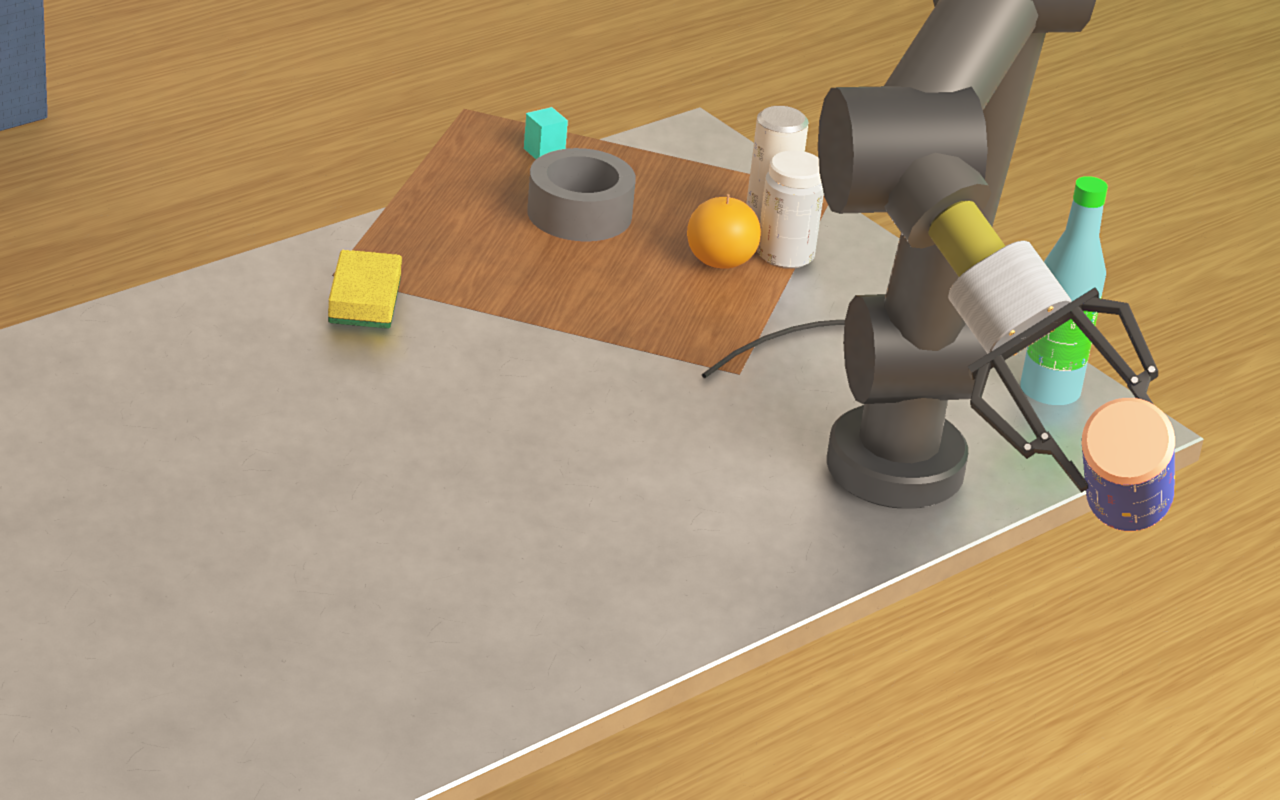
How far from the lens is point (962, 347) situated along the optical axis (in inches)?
99.69

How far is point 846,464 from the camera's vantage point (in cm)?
260.0

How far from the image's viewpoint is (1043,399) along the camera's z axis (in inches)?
108.79

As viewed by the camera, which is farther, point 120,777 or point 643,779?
point 643,779

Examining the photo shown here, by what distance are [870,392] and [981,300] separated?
0.411m

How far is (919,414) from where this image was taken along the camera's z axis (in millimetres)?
2570

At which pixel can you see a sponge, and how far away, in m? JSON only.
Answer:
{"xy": [364, 289], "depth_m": 2.775}

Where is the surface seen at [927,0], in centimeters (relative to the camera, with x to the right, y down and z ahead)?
(54.4, -75.5, 536.7)

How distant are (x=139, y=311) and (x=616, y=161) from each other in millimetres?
540

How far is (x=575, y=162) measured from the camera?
2993mm

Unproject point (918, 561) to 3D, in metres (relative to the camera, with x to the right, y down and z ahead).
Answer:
(0.249, 0.144, 2.537)

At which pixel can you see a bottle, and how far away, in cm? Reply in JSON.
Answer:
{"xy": [1077, 274], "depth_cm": 268.4}

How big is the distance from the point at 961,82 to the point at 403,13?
304.8 centimetres

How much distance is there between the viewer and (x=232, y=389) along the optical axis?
266.6 centimetres

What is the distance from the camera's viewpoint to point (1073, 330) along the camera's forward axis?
271.6 centimetres

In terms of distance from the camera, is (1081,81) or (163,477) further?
(1081,81)

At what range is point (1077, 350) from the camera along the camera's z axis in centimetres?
273.1

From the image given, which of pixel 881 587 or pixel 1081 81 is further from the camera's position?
pixel 1081 81

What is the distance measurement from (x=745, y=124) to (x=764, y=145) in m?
1.999
